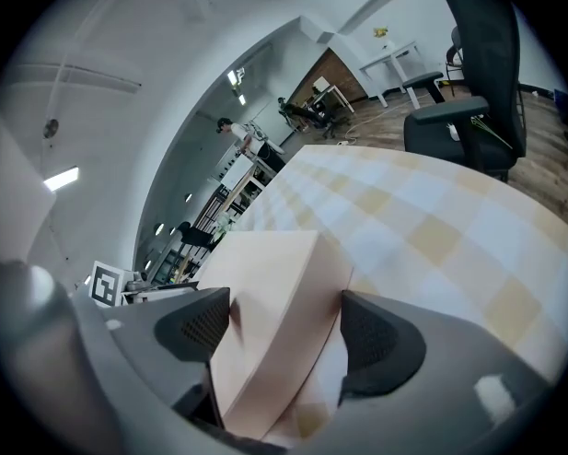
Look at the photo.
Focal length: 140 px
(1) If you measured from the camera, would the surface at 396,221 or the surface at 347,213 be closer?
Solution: Between the surface at 396,221 and the surface at 347,213, the one that comes first in depth is the surface at 396,221.
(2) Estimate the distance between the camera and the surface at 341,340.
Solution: Looking through the camera, the surface at 341,340 is about 8.2 cm away.
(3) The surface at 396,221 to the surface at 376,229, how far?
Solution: The 3D distance between the surface at 396,221 and the surface at 376,229 comes to 1.9 cm.
